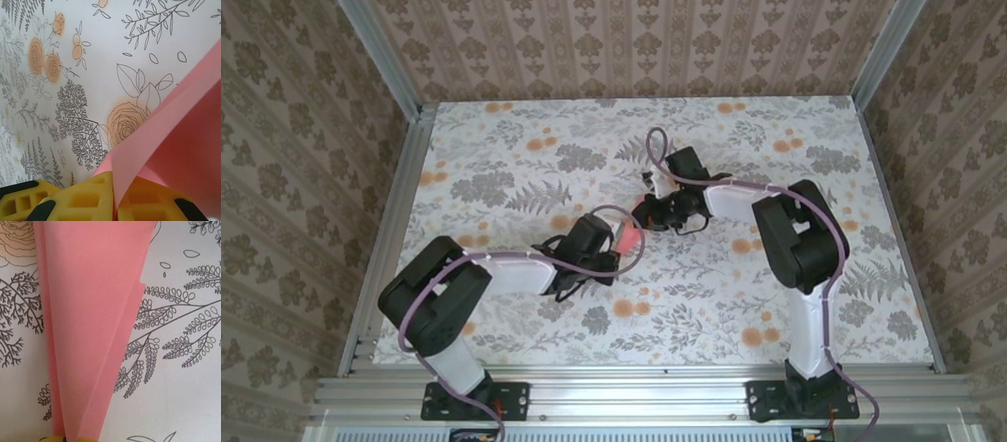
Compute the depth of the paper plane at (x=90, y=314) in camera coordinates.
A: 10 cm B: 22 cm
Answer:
A
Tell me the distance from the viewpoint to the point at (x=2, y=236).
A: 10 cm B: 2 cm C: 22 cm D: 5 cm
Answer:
A
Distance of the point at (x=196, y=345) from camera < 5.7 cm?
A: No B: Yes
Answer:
A
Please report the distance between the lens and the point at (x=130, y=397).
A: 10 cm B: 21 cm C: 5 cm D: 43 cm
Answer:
A
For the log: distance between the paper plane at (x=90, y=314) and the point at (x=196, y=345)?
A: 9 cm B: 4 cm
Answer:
B
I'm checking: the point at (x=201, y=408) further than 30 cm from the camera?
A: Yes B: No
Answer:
B
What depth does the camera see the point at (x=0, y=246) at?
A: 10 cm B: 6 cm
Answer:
A
